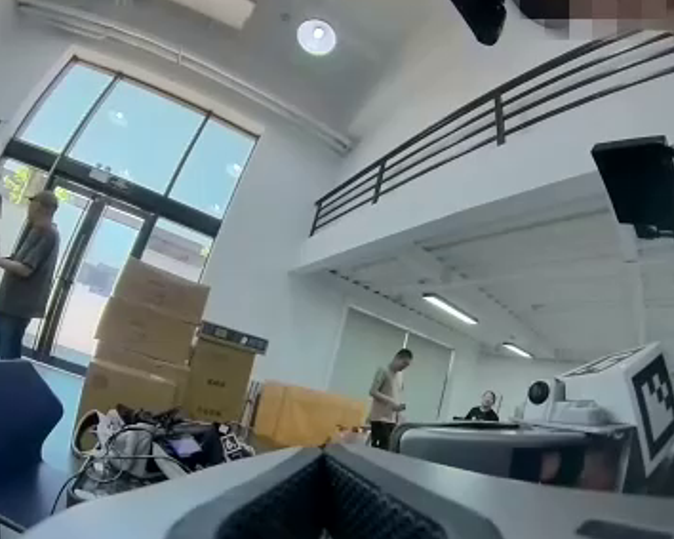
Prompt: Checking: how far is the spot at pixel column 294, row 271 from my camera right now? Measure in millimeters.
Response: 4124

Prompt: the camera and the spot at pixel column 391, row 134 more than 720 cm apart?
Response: No

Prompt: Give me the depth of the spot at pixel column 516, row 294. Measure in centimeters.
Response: 332.8

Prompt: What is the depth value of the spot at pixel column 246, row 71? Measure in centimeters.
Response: 378.5

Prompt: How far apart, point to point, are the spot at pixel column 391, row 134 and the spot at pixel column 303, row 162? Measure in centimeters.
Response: 153.4

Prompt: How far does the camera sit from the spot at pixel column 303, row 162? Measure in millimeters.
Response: 4581

